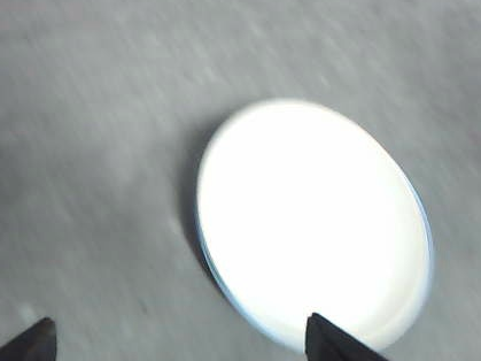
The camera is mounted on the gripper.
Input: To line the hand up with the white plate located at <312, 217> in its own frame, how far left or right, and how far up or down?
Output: 4.2 inches to the right, 3.6 inches down
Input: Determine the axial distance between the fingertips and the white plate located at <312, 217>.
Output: about 11.8 inches
